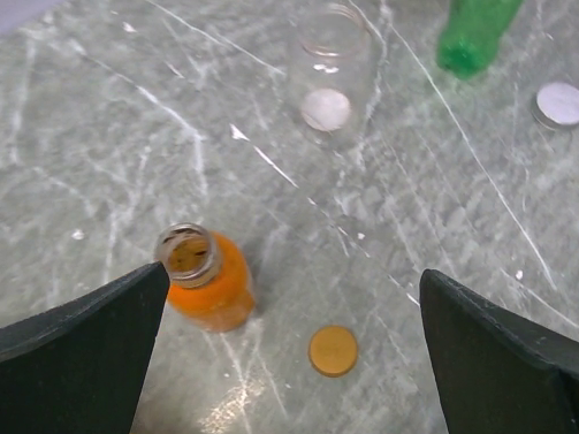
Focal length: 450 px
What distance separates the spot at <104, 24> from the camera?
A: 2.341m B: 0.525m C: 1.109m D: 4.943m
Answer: B
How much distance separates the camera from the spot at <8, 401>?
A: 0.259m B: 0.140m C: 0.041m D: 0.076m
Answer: D
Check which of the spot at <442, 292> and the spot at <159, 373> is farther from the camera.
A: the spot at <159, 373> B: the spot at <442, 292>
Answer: A
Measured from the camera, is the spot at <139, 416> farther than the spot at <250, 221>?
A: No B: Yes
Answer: A
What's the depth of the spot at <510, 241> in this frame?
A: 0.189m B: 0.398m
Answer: B
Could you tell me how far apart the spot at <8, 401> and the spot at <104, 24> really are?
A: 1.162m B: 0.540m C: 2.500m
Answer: B
